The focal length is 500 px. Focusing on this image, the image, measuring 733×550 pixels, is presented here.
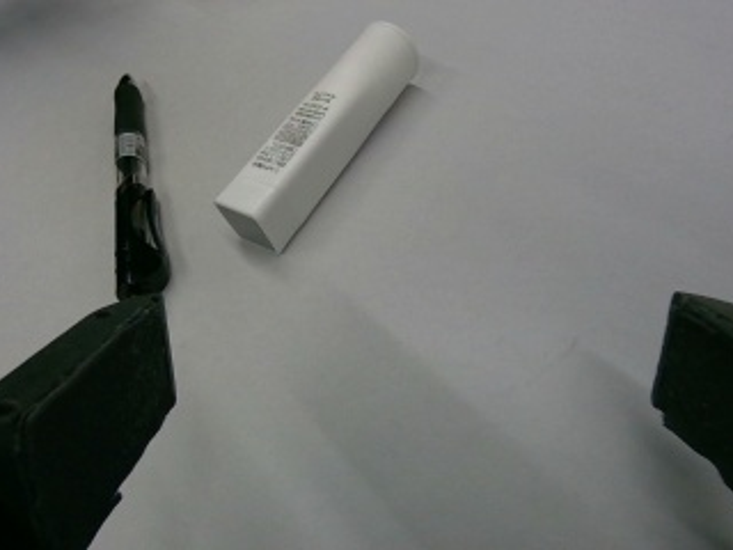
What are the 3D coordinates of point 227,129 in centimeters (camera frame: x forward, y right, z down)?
(20.2, -5.6, -5.9)

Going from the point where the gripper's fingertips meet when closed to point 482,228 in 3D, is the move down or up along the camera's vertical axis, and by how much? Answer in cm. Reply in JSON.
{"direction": "up", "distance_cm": 2.0}

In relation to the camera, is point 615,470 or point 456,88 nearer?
point 615,470

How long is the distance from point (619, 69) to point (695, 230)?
0.070m

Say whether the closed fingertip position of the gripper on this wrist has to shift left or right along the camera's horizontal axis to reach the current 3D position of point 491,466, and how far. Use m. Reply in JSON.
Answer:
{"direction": "right", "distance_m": 0.018}

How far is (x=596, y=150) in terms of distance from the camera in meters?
0.149

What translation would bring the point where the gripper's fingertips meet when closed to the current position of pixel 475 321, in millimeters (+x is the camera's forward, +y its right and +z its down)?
(15, 19, 6)

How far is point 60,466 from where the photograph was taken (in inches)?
2.38

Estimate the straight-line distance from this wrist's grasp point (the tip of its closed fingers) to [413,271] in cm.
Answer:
2.9

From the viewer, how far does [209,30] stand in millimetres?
256

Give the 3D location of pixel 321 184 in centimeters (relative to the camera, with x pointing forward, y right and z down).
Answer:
(15.9, -1.4, -2.9)

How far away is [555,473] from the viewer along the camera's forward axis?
0.339 feet

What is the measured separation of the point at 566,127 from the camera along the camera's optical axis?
158 mm

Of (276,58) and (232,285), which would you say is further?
(276,58)

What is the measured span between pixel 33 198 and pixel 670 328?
23.3 centimetres

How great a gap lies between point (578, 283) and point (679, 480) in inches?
1.92

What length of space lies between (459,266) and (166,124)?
15.1cm

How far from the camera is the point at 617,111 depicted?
0.156 m

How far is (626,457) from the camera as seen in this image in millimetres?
102

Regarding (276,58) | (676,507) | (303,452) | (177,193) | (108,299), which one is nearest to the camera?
(676,507)

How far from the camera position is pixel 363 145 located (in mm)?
176

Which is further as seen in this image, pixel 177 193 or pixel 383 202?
pixel 177 193

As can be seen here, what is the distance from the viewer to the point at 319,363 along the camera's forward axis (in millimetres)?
131

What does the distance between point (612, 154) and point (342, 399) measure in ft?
0.347

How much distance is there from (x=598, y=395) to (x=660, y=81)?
0.111 m

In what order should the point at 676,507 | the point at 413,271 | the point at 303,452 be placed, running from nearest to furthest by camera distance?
the point at 676,507
the point at 303,452
the point at 413,271

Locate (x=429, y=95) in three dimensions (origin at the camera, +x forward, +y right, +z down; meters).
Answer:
(0.183, 0.023, -0.066)
